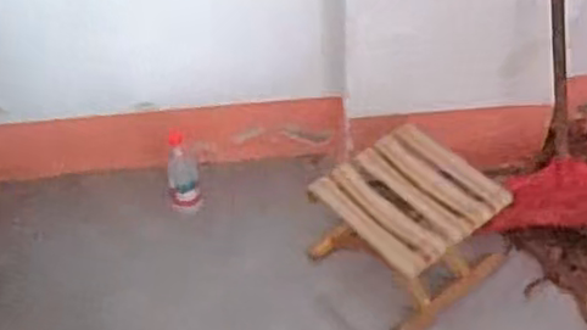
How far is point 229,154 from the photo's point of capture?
173.5 centimetres

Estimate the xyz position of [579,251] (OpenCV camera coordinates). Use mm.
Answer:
(547, 165, 1571)

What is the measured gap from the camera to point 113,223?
1.691 meters

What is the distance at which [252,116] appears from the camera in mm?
1706

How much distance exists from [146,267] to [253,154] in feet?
1.091

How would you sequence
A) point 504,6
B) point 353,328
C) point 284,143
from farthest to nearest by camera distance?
1. point 284,143
2. point 353,328
3. point 504,6

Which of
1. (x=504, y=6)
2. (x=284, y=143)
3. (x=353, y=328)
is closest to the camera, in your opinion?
(x=504, y=6)

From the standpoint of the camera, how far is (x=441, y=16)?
1.439 meters

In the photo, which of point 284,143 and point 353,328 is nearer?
point 353,328

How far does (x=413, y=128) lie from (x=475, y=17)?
257mm

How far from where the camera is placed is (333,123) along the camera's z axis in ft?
5.685

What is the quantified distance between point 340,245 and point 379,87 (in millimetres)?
348

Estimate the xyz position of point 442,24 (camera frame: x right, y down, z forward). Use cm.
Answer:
(26.8, -25.3, 144.9)

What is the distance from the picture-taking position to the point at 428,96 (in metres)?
1.535

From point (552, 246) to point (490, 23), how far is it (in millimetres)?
460

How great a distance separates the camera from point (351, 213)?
56.84 inches

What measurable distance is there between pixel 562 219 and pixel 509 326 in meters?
0.240

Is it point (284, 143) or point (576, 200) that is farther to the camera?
point (284, 143)

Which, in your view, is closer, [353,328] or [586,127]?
[353,328]

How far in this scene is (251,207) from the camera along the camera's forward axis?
5.650 feet

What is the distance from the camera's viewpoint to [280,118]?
67.88 inches

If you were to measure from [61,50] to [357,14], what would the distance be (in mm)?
592

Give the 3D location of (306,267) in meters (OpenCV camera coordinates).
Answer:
(0.025, 0.211, 1.664)
